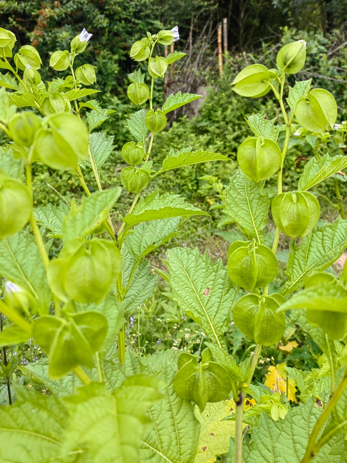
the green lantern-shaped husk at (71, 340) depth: 24.0 cm
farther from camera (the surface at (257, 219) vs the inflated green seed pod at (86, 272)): the surface at (257, 219)
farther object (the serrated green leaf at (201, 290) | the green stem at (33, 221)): the serrated green leaf
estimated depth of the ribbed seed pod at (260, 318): 29.2 cm
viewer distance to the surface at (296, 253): 33.7 cm
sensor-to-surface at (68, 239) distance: 26.4 cm
